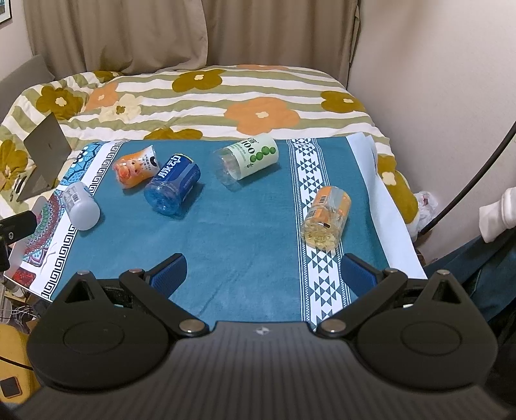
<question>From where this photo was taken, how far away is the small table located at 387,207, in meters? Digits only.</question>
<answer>0.334</answer>
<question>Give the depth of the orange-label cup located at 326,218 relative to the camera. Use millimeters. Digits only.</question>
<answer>314</answer>
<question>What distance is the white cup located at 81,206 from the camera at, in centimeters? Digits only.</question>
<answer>31.1</answer>
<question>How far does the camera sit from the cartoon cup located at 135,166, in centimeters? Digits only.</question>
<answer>38.0</answer>
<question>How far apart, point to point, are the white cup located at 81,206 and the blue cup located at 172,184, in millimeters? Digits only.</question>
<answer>166</answer>
